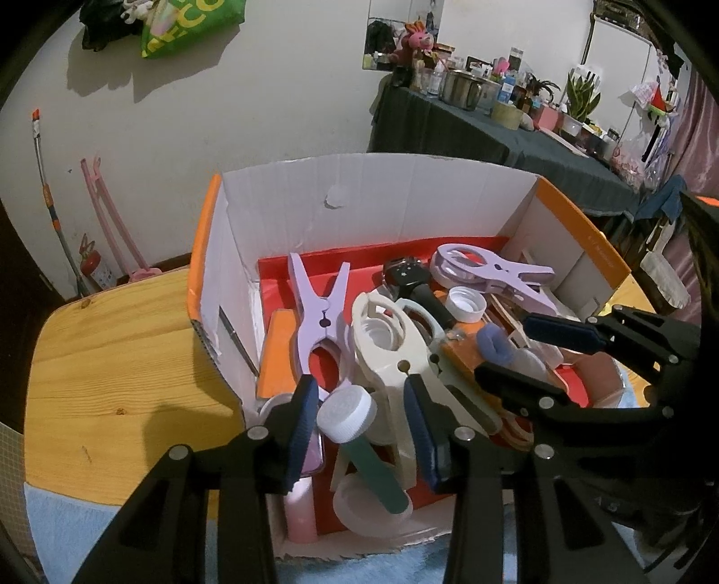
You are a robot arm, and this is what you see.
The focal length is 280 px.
Query: Measure how far the point at (392, 266) and the point at (157, 387) are from each other. (in cm) Return JSON.
Result: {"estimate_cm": 21.9}
Query: Give me the range from the camera to the box seen at (368, 202). (in cm) Return JSON.
Result: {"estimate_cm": 19.5}
